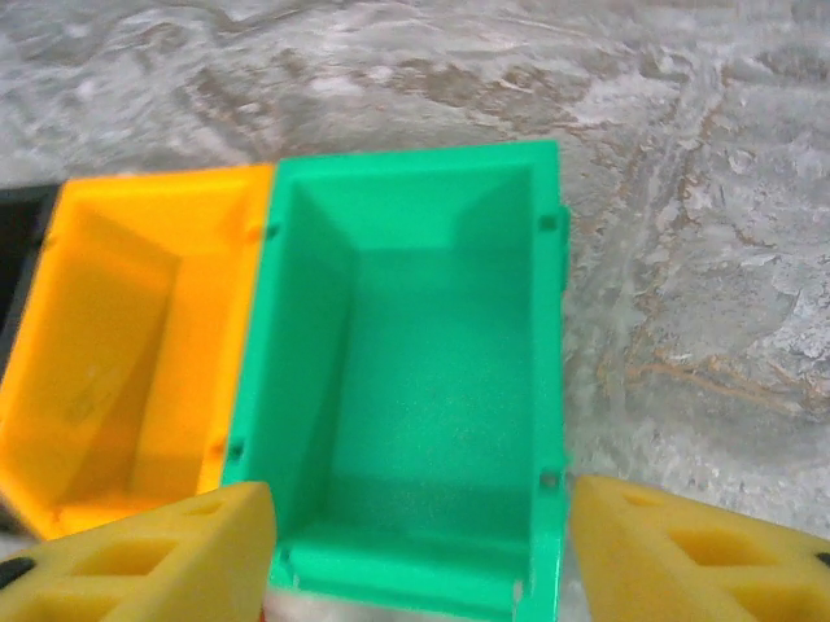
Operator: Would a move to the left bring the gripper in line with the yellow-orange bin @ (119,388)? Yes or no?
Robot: Yes
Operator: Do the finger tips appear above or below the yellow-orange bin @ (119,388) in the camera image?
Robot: Below
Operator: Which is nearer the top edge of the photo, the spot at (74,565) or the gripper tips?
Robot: The gripper tips
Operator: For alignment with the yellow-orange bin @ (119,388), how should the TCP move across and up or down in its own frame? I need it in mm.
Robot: 162 mm to the left, 82 mm down
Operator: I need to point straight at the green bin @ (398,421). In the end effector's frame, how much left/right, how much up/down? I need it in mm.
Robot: 9 mm to the left, 85 mm down
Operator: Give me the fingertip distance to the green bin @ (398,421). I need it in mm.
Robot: About 160 mm
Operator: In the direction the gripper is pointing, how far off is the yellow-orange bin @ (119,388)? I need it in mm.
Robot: About 161 mm
